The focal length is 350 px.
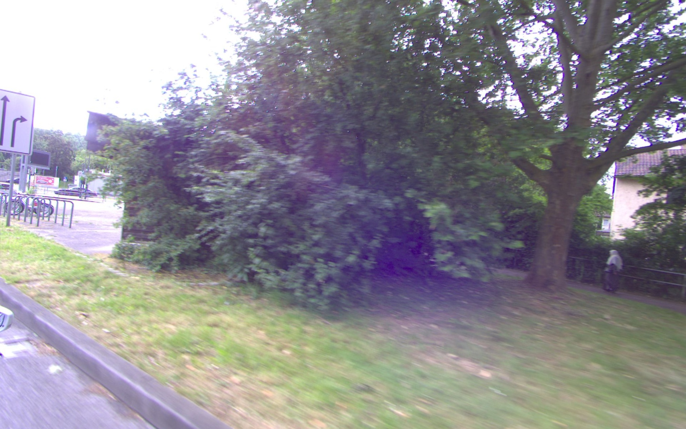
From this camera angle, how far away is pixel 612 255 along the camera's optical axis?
1505 cm

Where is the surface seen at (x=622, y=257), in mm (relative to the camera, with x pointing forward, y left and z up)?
(14831, -11700, -1335)

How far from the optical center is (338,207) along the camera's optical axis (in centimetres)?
538

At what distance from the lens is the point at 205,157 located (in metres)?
6.60

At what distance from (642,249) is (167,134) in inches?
736

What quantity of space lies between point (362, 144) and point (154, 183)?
428 centimetres

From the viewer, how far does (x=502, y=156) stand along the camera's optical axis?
281 inches

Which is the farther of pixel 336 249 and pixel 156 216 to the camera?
pixel 156 216

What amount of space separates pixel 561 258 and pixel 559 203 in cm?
144

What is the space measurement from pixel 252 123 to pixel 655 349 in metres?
7.63

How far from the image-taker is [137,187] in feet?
25.7

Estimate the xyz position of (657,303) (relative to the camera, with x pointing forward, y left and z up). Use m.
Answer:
(11.81, -10.49, -2.57)

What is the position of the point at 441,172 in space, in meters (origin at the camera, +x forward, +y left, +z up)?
(6.60, -1.80, 0.94)

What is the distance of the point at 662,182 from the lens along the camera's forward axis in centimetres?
1484

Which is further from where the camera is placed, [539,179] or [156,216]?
[539,179]

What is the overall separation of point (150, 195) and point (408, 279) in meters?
5.97

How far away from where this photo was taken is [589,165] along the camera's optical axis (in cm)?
957

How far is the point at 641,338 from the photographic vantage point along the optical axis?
5867 mm

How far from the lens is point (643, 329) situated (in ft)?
21.7

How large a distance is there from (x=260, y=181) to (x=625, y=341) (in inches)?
237

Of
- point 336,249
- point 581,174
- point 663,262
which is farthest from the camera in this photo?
point 663,262

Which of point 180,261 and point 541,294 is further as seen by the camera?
point 541,294

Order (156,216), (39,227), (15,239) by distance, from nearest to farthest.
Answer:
(156,216), (15,239), (39,227)
